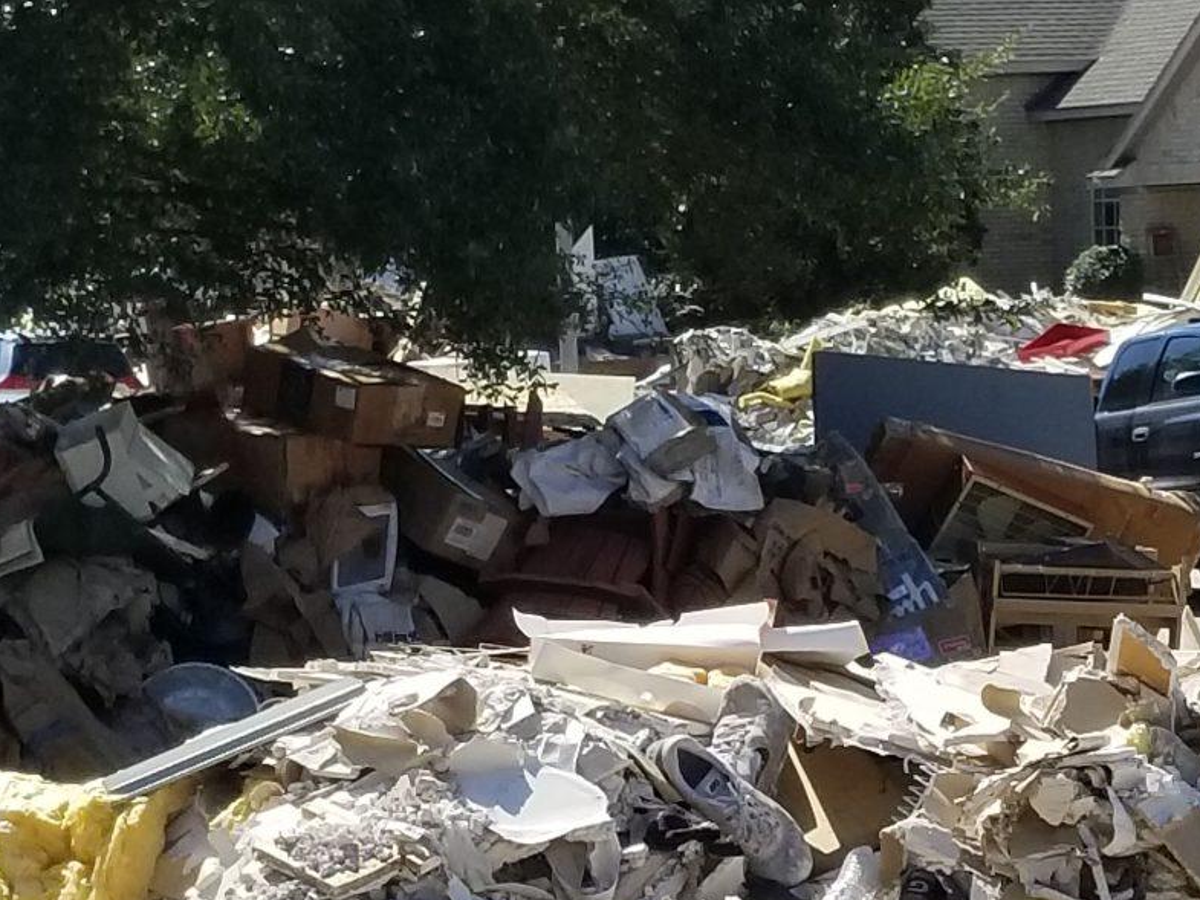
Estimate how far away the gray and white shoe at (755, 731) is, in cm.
690.2
